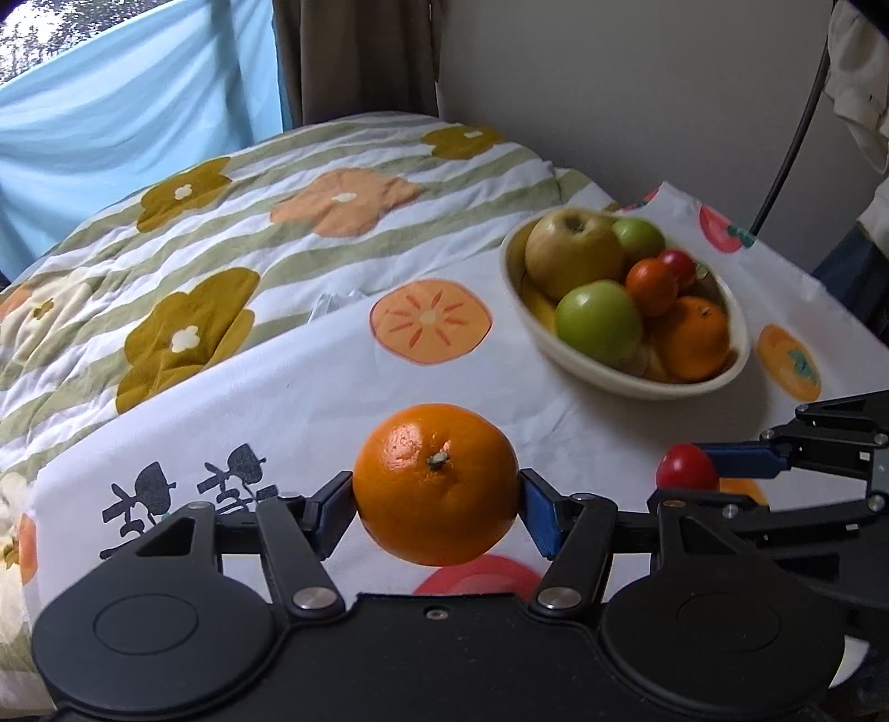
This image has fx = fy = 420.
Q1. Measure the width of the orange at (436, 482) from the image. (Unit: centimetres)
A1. 5.4 centimetres.

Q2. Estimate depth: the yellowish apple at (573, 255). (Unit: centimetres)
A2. 25.8 centimetres.

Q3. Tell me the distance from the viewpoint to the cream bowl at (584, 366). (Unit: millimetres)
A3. 227 millimetres.

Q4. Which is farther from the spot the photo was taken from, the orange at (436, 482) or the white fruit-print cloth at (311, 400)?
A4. The white fruit-print cloth.

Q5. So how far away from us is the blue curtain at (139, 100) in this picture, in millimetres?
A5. 812 millimetres.

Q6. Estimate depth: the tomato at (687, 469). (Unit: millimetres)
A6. 163 millimetres.

